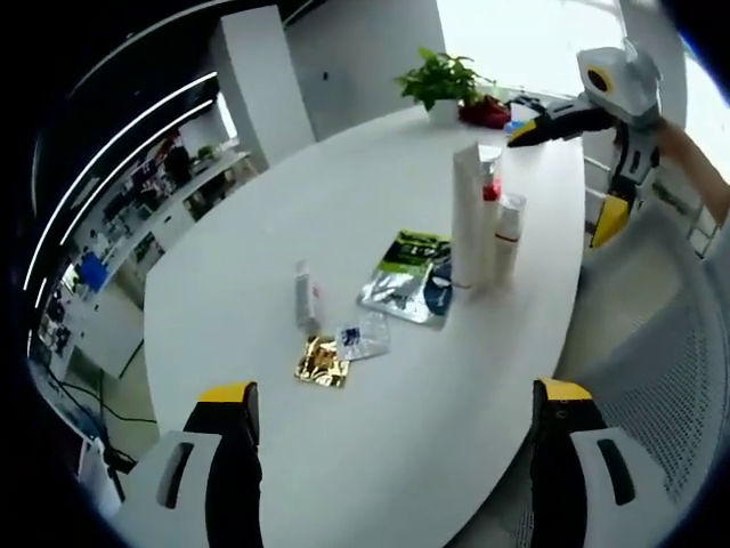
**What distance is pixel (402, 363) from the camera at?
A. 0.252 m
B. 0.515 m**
A. 0.252 m

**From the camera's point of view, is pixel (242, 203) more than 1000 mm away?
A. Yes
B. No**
B. No

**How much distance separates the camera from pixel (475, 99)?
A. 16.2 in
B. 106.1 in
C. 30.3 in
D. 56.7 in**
C. 30.3 in

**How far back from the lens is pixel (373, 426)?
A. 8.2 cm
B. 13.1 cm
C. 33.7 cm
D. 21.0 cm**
D. 21.0 cm

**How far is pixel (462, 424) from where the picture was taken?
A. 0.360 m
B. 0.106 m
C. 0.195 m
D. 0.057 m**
C. 0.195 m

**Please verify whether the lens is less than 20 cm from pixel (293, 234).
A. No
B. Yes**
A. No

